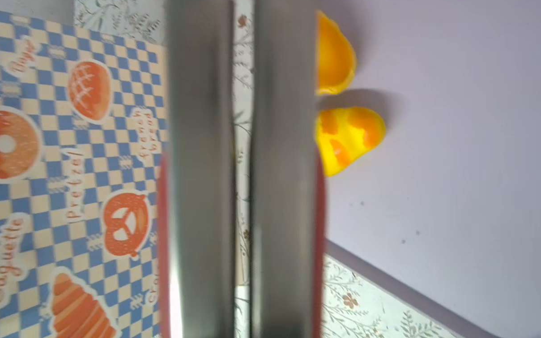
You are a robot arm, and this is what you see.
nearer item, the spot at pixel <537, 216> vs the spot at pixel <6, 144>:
The spot at pixel <6, 144>
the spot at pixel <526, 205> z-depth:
25 centimetres
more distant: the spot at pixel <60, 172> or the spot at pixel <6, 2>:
The spot at pixel <6, 2>
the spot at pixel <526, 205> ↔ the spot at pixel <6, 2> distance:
88 centimetres
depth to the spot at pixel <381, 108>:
29 centimetres
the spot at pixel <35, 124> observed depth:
21 centimetres
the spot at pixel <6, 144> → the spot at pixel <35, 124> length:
2 centimetres
